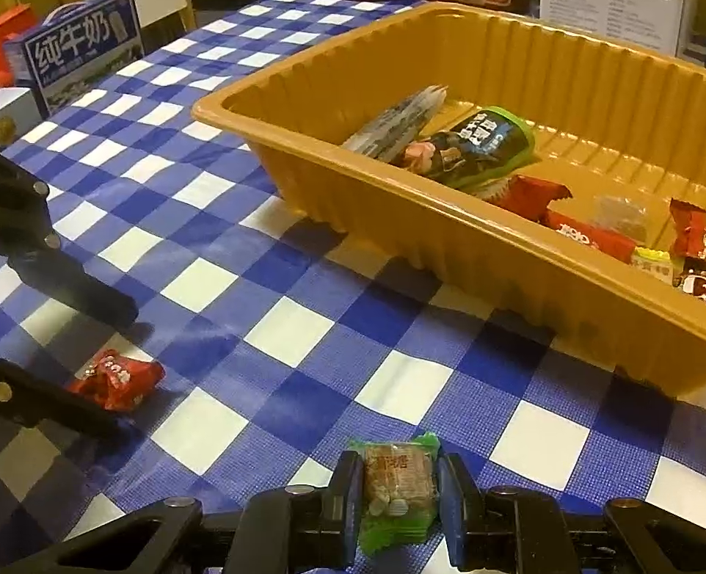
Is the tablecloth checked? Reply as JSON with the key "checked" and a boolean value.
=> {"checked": true}
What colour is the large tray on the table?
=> Orange-yellow
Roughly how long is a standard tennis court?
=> About 24 metres
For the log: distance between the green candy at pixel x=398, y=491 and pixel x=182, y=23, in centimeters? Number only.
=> 165.9
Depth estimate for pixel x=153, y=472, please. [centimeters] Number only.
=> 18.1
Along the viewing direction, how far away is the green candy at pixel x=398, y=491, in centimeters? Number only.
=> 12.8
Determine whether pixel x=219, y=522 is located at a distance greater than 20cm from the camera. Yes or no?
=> No.
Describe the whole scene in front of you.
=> A table covered with a blue and white checked cloth holds a large plastic tray containing several wrapped snacks. Black gripper fingers reach in at the left and bottom, with a small wrapped item near each pair. Some boxes can be seen in the background at the upper left.
